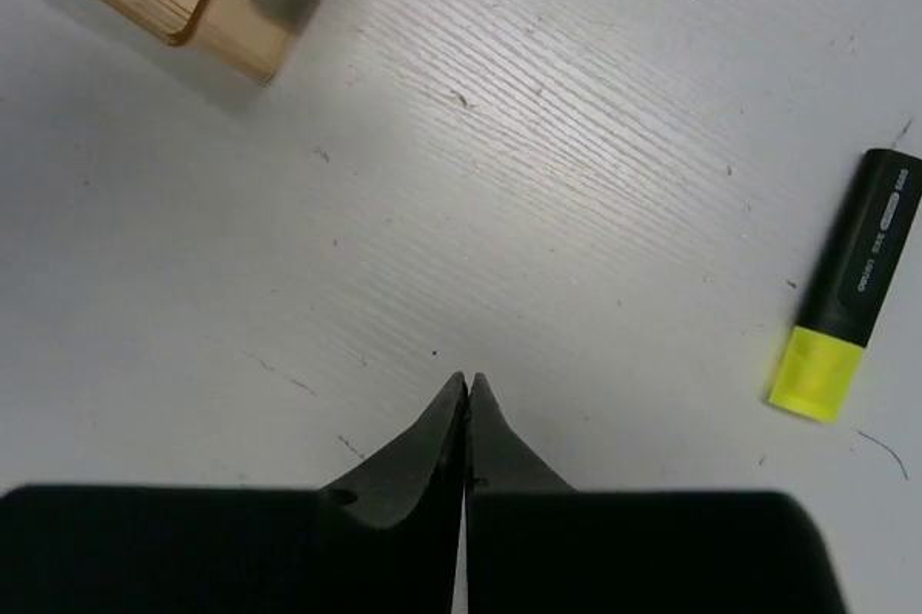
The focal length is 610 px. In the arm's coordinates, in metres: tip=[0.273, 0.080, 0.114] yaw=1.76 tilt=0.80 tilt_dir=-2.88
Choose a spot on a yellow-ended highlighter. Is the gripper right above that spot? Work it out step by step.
Yellow-ended highlighter: pixel (847, 294)
Spot straight below the gripper: (497, 337)
Error right in the image ≈ 0.133 m
Error up in the image ≈ 0.019 m
Image right, in the arm's axes = (cos(yaw), sin(yaw)) = (cos(1.76), sin(1.76)) = (-0.188, 0.982)
Image up, in the arm's axes = (-sin(yaw), cos(yaw)) = (-0.982, -0.188)
Move = error right × image right + error up × image up = 0.133 × (-0.188, 0.982) + 0.019 × (-0.982, -0.188) = (-0.044, 0.127) m
Target = tip + move = (0.273, 0.080) + (-0.044, 0.127) = (0.229, 0.207) m
Length of the move = √((-0.044)² + 0.127²) = 0.134 m
Lined up (within 0.02 m)? 0.134 ≥ 0.02, so no
